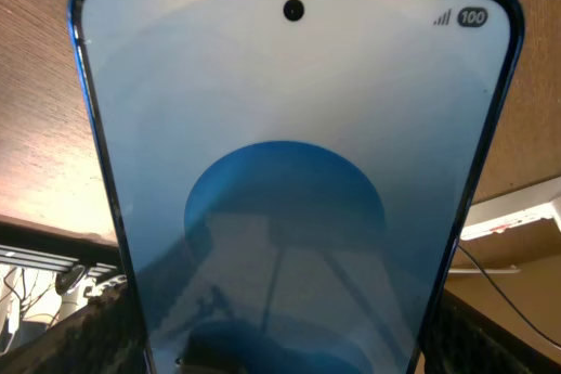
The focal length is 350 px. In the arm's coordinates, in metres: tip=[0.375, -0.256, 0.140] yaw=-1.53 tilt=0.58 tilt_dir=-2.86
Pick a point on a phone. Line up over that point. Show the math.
Phone: at (295, 102)
Where the gripper would land: (286, 304)
Error right in the picture ~ 0.006 m
Error up in the picture ~ 0.051 m
Picture right, in the arm's axes = (cos(yaw), sin(yaw)) = (cos(-1.53), sin(-1.53)) = (0.041, -0.999)
Picture up, in the arm's axes = (-sin(yaw), cos(yaw)) = (0.999, 0.041)
Move = error right * picture right + error up * picture up = 0.006 * (0.041, -0.999) + 0.051 * (0.999, 0.041) = (0.051, -0.004) m
Goal = tip + move = (0.375, -0.256) + (0.051, -0.004) = (0.426, -0.260) m
Length of the move = sqrt(0.051**2 + (-0.004)**2) = 0.051 m
Lined up before the move (within 0.02 m)? 0.051 >= 0.02, so no
